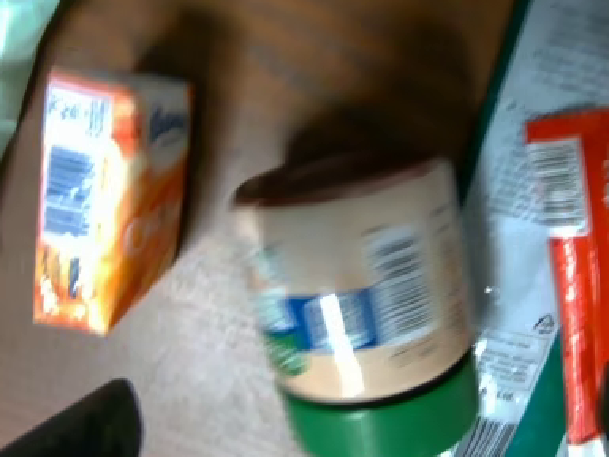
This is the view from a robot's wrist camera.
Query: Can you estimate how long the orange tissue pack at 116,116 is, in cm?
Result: My estimate is 7.4 cm.
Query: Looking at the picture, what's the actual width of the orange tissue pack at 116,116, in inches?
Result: That'd be about 1.7 in.
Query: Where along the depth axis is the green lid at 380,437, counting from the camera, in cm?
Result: It's roughly 14.2 cm from the lens.
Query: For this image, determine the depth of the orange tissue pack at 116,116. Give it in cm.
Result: 13.2 cm, roughly.
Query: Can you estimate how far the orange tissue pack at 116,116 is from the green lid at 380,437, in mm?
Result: approx 111 mm
